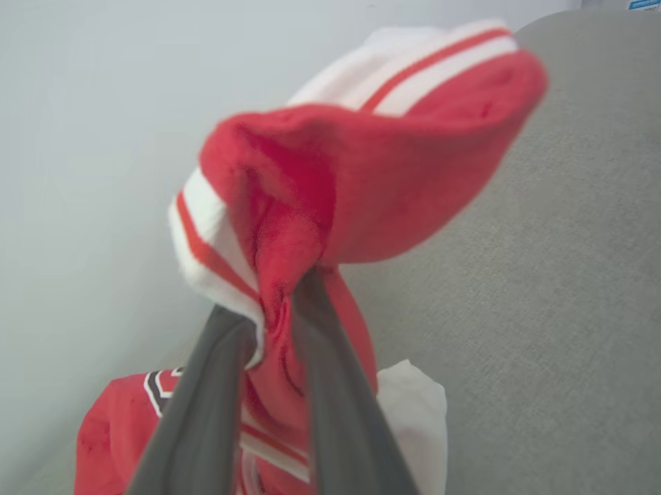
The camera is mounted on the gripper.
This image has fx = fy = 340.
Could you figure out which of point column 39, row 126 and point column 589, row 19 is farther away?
Point column 589, row 19.
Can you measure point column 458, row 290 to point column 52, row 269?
Approx. 0.418 metres.
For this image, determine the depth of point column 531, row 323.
Approx. 0.254 metres.
